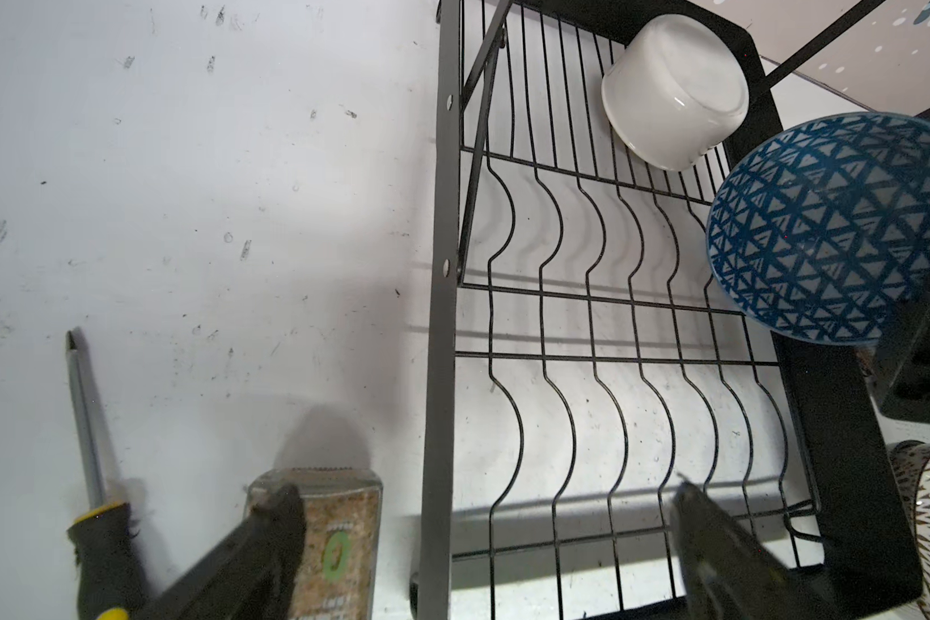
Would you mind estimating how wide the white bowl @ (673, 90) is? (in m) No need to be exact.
0.11 m.
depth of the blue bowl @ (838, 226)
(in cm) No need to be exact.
22 cm.
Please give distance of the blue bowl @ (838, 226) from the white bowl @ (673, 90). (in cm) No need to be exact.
13 cm.
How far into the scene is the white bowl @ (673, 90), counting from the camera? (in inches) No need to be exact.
11 in.
